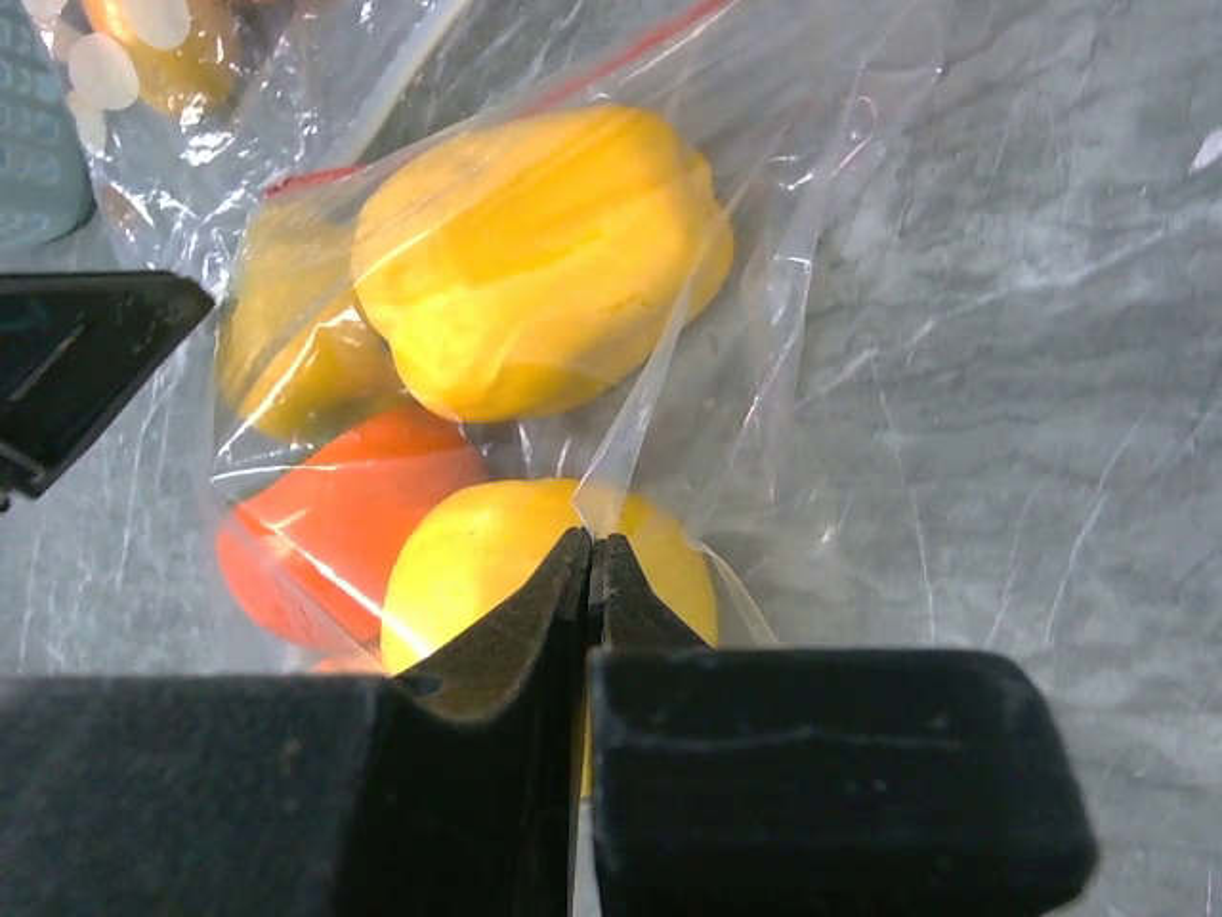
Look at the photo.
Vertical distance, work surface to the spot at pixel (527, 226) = 50 mm
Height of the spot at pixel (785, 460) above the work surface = 0 mm
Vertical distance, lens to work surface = 181 mm
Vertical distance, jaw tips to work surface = 63 mm
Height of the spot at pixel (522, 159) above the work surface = 49 mm
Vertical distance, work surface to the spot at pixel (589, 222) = 41 mm
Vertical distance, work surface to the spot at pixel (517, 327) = 49 mm
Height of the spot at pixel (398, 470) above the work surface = 49 mm
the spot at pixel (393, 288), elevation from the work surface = 61 mm
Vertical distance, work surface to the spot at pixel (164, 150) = 29 mm
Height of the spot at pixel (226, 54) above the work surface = 25 mm
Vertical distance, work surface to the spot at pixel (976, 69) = 0 mm
